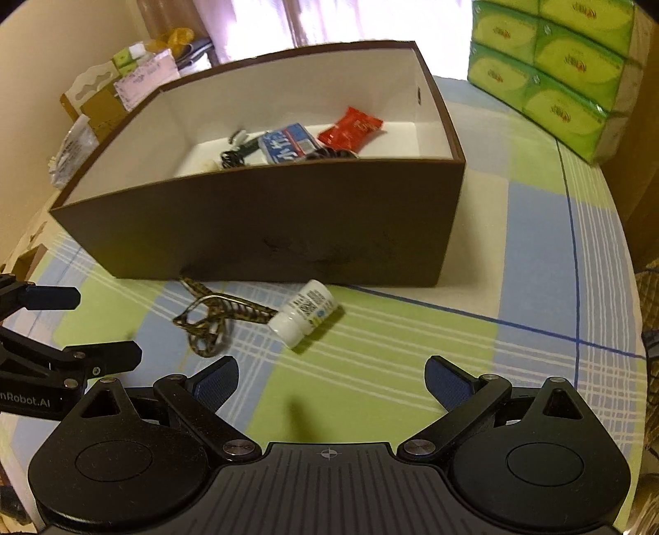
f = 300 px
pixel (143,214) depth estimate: 17.9 centimeters
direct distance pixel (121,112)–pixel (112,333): 104.5 centimeters
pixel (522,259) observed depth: 21.7 centimeters
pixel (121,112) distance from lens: 81.8 centimeters
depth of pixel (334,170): 13.7 centimeters
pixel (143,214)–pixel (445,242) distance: 19.6 centimeters
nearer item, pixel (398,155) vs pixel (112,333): pixel (112,333)
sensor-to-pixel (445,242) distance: 17.2 centimeters
